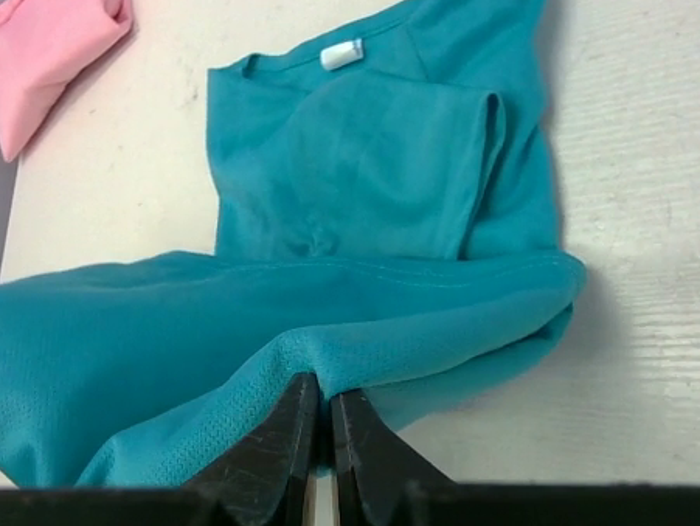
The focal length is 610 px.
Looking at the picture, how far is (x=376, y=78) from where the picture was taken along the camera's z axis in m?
0.34

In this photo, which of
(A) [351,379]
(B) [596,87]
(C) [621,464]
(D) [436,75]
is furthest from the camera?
(D) [436,75]

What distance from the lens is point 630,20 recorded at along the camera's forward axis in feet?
0.92

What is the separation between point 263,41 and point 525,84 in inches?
8.35

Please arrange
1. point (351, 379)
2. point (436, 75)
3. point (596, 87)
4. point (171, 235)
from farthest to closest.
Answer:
point (171, 235) → point (436, 75) → point (596, 87) → point (351, 379)

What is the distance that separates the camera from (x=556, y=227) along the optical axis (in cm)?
27.4

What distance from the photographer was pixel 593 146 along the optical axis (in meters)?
0.28

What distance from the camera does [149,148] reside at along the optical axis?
1.605 ft

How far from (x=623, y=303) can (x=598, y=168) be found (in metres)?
0.06

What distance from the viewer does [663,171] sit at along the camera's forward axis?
256 millimetres

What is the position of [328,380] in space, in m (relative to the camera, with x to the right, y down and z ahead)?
(-0.005, 0.026, 0.133)

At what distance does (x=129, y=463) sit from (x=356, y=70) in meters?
0.28

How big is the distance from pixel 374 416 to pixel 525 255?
0.584 ft

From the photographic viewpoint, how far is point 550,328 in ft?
0.79

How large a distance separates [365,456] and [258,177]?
308 millimetres

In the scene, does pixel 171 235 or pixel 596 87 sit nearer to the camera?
pixel 596 87

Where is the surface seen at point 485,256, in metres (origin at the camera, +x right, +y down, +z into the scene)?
(0.062, -0.002, 0.284)

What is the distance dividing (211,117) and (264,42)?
64 mm

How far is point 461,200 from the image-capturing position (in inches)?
11.31

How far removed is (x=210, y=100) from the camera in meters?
0.43

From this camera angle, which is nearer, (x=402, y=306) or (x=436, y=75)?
(x=402, y=306)

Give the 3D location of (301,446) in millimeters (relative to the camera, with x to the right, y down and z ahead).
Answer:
(-8, 30, 100)

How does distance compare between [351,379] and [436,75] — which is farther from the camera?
[436,75]
